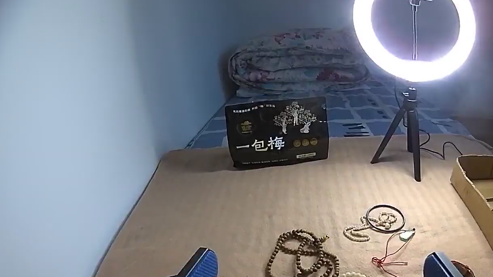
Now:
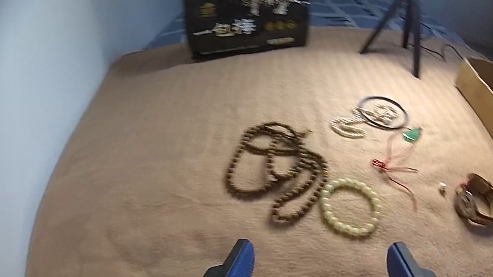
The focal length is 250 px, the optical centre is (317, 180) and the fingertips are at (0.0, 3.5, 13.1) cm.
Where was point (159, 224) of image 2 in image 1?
out of view
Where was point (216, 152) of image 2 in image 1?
[258, 250]
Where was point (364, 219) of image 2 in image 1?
out of view
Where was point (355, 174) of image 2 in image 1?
[359, 268]
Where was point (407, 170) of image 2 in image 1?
[399, 263]
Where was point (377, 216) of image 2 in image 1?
out of view
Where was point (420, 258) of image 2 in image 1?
out of view
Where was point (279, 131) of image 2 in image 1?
[304, 237]
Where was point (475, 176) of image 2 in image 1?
[455, 262]
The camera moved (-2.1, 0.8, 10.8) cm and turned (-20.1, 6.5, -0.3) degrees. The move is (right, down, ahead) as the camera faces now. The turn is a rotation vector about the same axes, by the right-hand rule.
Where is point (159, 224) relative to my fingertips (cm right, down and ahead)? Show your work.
In image 1: out of view, so can't triangulate
Depth ≈ 21.2 cm
Right of the camera ≈ -15.9 cm
Down from the camera ≈ 4.4 cm
Offset = (right, down, depth) − fingertips = (-15.9, 4.4, 21.2) − (0.0, 3.5, 13.1) = (-15.9, 0.9, 8.1) cm
Between the fingers? no
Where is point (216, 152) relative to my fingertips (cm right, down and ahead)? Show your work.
In image 1: (258, 250)
Lens distortion: too large to triangulate
Depth ≈ 27.0 cm
Right of the camera ≈ -11.6 cm
Down from the camera ≈ -3.2 cm
Offset = (right, down, depth) − fingertips = (-11.6, -3.2, 27.0) − (0.0, 3.5, 13.1) = (-11.6, -6.7, 13.9) cm
Between the fingers? no
